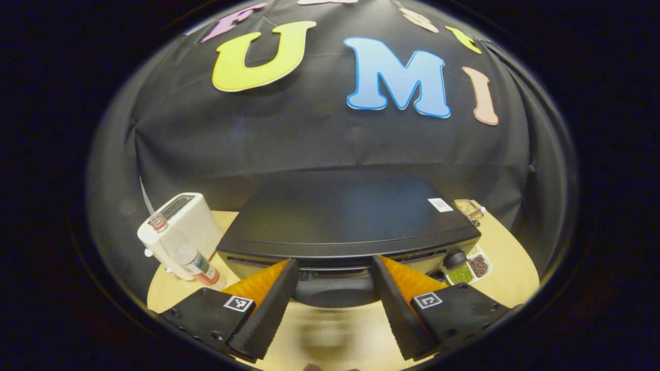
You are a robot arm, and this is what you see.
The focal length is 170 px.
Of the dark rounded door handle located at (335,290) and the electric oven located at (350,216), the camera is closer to the dark rounded door handle.
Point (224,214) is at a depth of fifty-one centimetres.
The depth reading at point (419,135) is forty-four centimetres.
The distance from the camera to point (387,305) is eight centimetres.
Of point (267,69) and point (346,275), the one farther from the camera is point (267,69).
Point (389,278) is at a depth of ten centimetres.
